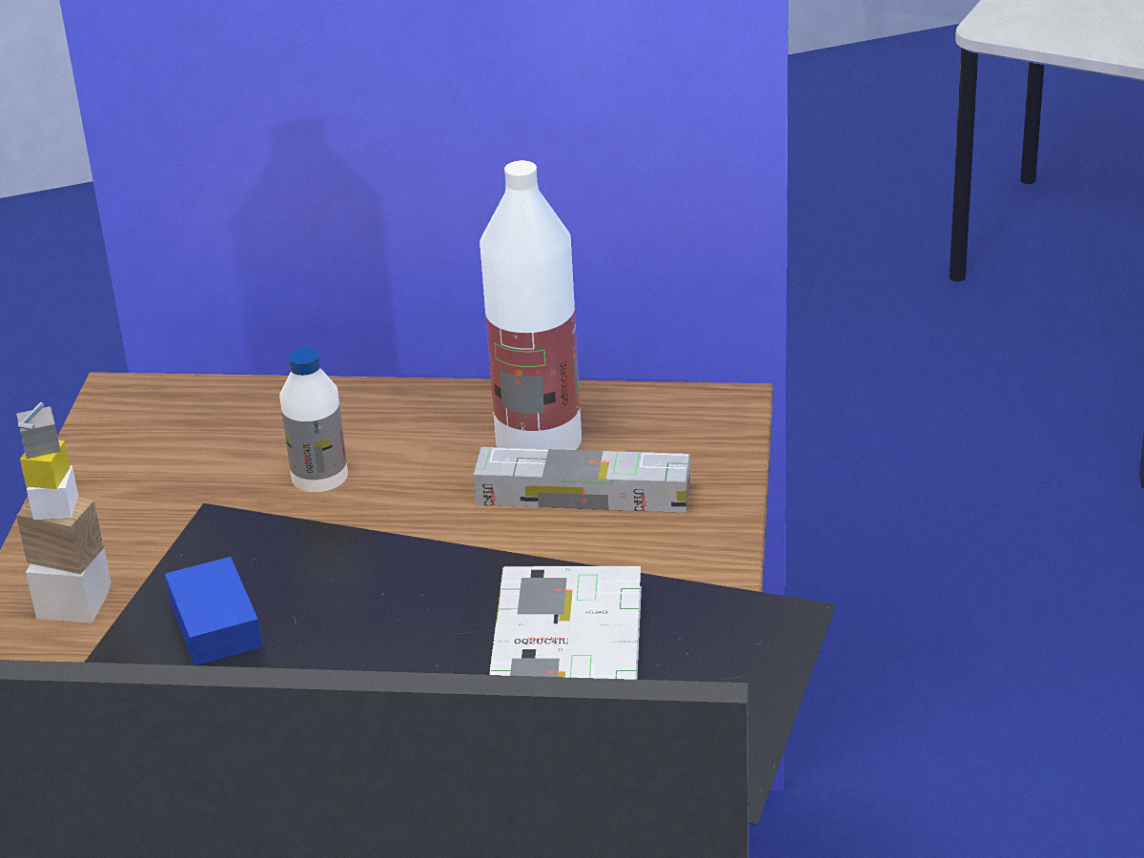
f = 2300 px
How far away does the box @ (582, 480) sit from the point where this was shot, in feet? Number only.
7.3
Report the depth value at the spot at pixel (507, 190). Answer in feet. Number only.
7.1
Is the cube @ (54, 500) in excess of 3 feet from the lens?
Yes.
Please tell me the depth of the bottle @ (313, 424) as seen from the camera. Answer in feet. Number only.
7.4
How far off is the bottle @ (313, 424) from the cube @ (54, 500), in feet? Number only.
0.9
